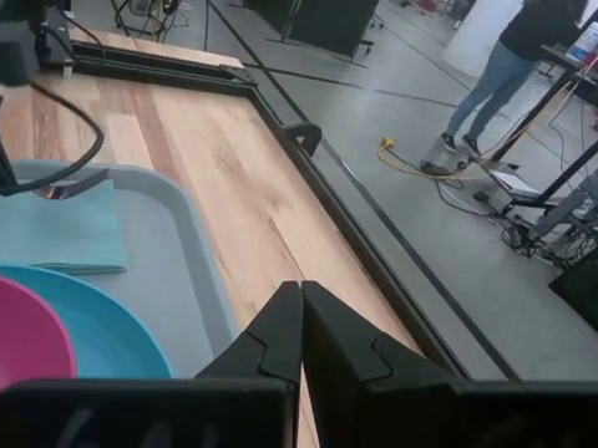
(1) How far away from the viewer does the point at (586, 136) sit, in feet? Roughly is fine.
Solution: approximately 11 feet
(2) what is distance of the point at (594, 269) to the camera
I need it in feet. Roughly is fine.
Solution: approximately 8 feet
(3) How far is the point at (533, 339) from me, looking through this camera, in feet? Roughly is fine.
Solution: approximately 7 feet
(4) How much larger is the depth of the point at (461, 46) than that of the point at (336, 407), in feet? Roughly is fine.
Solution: approximately 16 feet
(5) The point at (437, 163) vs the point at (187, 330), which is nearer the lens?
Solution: the point at (187, 330)
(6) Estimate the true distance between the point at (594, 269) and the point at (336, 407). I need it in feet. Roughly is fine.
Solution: approximately 10 feet
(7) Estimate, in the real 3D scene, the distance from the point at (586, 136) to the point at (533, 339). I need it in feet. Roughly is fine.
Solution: approximately 6 feet
